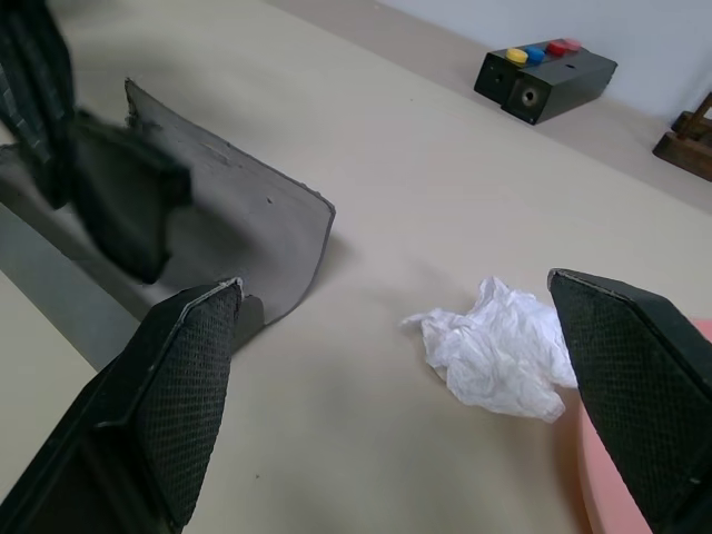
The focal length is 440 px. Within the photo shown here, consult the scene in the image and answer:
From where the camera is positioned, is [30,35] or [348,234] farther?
[348,234]

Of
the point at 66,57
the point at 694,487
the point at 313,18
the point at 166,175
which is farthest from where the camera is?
the point at 313,18

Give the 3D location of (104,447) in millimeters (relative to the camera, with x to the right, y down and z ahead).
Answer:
(-31, 23, 55)

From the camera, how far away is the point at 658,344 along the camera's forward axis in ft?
0.215

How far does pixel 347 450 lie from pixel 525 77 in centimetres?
38.4

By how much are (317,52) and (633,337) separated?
44.8 cm

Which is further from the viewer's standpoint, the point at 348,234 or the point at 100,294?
the point at 348,234

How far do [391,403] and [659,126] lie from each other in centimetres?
48.6

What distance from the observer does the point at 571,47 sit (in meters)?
0.491

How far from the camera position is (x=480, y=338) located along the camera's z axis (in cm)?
17.7

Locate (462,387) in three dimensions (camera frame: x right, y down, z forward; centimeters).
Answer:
(4.4, 4.9, 17.7)

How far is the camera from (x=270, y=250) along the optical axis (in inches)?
8.88

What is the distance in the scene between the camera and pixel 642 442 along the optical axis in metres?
0.069

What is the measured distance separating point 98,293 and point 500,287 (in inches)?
6.73

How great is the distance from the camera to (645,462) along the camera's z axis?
0.068 m

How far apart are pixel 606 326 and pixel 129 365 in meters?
0.079

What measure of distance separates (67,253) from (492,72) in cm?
40.7

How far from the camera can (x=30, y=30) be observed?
15.4 centimetres

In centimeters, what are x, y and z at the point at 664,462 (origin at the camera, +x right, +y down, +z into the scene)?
(4.6, 2.9, 6.4)

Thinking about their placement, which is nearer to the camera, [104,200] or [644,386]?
[644,386]

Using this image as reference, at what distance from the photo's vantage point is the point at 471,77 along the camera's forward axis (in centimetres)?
48.1

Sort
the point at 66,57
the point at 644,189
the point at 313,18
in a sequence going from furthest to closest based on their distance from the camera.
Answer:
the point at 313,18 → the point at 644,189 → the point at 66,57

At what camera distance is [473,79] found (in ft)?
1.565
